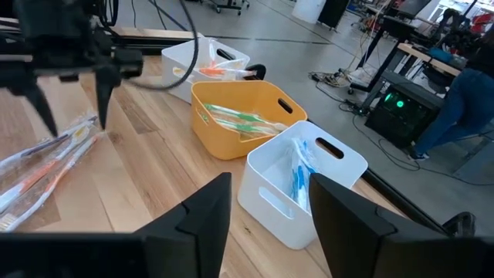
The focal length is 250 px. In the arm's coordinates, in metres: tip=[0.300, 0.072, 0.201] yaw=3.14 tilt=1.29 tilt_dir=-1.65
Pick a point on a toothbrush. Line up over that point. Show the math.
Toothbrush: pixel (18, 190)
Where the gripper would land: below the picture
Gap right in the picture ≈ -0.227 m
Gap up in the picture ≈ 0.116 m
Picture right, in the arm's axes = (cos(yaw), sin(yaw)) = (cos(3.14), sin(3.14)) = (-1.000, 0.002)
Picture up, in the arm's axes = (-sin(yaw), cos(yaw)) = (-0.002, -1.000)
Move = gap right · picture right + gap up · picture up = -0.227 · (-1.000, 0.002) + 0.116 · (-0.002, -1.000) = (0.227, -0.116) m
New position = tip + move = (0.300, 0.072) + (0.227, -0.116) = (0.527, -0.044) m
Length of the move = √(0.227² + (-0.116)²) = 0.255 m
Lined up to begin with (within 0.02 m)? 0.255 ≥ 0.02, so no
